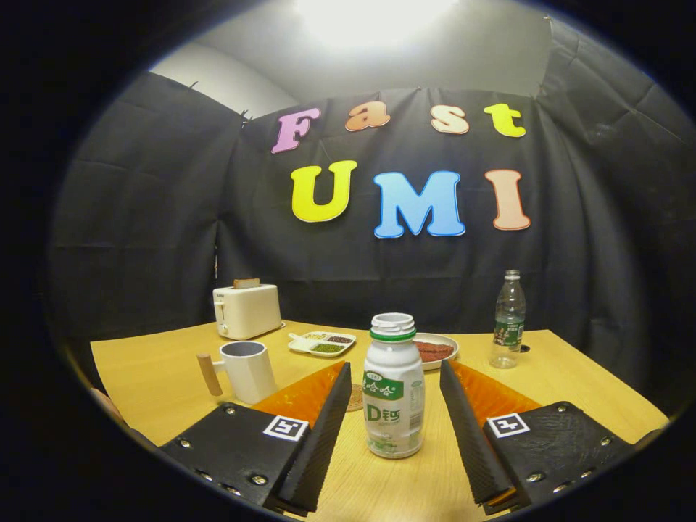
What's the distance from my viewpoint to pixel (355, 299)? -> Roughly 1047 millimetres.
Looking at this photo, what's the depth of pixel (209, 344)? -> Roughly 673 millimetres.
Checking: how far is pixel (410, 278) from pixel (416, 102)? -> Roughly 1077 millimetres.
Are the camera and pixel (307, 140) separated by more than 660 millimetres? (yes/no) -> Yes.
What's the depth of pixel (416, 102) in this frame? -> Roughly 972 millimetres.
How far off is pixel (307, 140) from pixel (209, 344)? -> Roughly 1288 millimetres.
